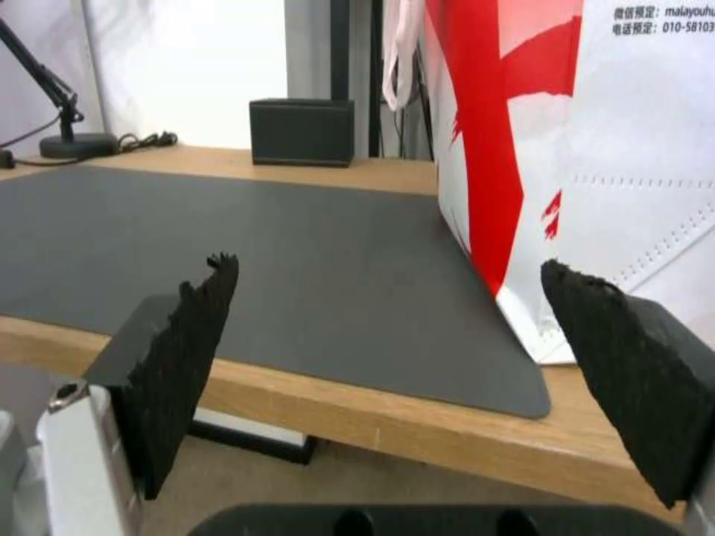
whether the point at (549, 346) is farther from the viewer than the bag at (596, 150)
yes
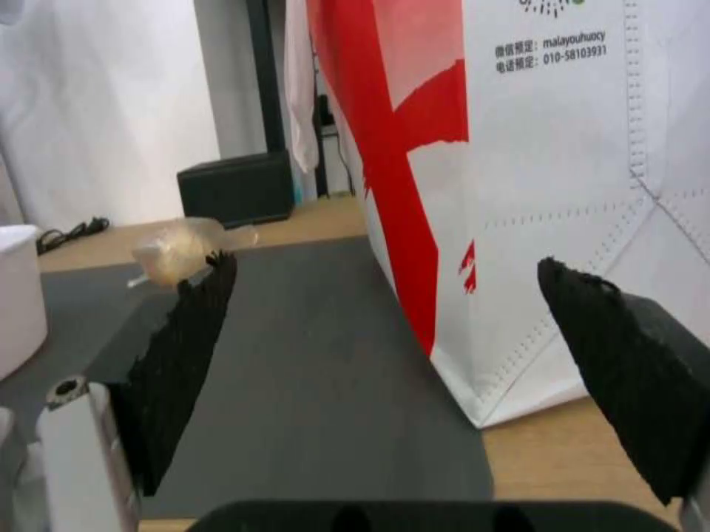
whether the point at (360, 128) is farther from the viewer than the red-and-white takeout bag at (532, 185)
yes
